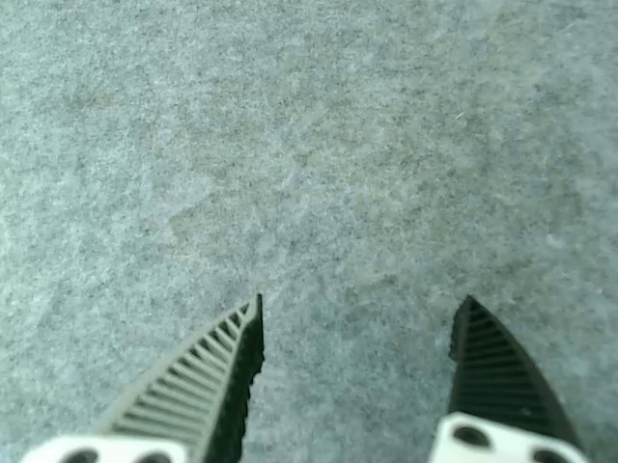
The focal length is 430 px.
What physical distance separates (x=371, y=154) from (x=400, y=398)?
9.3 centimetres

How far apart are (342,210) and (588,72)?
0.115 meters

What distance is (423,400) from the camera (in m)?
0.145

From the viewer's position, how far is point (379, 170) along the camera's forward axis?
0.576ft

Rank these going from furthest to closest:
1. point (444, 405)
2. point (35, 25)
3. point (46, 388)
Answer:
point (35, 25)
point (46, 388)
point (444, 405)

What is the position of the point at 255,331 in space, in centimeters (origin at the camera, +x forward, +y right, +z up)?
(11.2, -1.3, -2.5)

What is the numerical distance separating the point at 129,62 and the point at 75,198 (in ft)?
0.243

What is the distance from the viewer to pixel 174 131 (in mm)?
198

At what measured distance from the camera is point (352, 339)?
0.507ft

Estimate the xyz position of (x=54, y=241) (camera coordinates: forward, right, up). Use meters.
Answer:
(0.188, -0.109, -0.004)

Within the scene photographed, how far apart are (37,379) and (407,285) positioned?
14.6 centimetres

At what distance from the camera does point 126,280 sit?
176 millimetres

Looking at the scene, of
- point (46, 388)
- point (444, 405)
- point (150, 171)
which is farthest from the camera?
point (150, 171)

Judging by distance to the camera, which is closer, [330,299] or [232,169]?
[330,299]

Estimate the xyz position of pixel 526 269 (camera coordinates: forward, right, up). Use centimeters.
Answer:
(15.4, 7.7, -1.3)

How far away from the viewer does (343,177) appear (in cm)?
17.7

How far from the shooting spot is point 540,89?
0.177m

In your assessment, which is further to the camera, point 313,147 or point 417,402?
point 313,147

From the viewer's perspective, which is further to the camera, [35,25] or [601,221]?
[35,25]

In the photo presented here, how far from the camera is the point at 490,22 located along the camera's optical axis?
0.192m

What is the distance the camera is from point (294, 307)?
0.162 metres

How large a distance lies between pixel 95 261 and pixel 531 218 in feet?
0.565

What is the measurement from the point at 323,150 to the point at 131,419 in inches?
5.09
